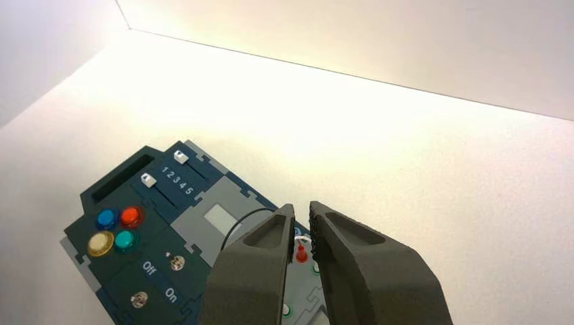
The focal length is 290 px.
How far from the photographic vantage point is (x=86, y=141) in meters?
0.58

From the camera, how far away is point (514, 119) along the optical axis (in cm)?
49.6

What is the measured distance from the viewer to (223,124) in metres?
0.56

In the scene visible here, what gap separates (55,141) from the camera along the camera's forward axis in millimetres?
586

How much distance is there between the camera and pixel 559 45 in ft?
1.36

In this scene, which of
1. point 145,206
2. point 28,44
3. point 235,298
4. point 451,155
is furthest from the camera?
point 28,44

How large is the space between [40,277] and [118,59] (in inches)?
21.93

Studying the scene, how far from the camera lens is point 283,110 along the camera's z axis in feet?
1.87

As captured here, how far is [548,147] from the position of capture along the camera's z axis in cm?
45.4

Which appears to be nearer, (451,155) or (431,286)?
(431,286)

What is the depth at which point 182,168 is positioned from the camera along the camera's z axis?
1.401 feet

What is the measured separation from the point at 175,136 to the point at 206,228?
25.8 cm

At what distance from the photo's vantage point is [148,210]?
38.9cm

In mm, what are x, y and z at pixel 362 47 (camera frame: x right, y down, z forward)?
(153, -224, 551)

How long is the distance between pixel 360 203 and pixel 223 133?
0.28 m

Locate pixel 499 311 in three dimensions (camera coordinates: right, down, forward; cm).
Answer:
(25.1, 17.2, 33.1)

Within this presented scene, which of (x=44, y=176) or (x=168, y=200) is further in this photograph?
(x=44, y=176)

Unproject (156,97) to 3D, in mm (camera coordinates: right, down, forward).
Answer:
(-279, -149, 636)

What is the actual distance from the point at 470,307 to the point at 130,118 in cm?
66.2

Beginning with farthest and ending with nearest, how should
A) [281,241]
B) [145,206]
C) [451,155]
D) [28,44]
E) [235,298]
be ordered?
[28,44] → [451,155] → [145,206] → [281,241] → [235,298]

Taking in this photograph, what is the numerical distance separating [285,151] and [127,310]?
31.9 centimetres

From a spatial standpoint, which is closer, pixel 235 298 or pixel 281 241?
pixel 235 298

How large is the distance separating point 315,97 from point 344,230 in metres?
0.51
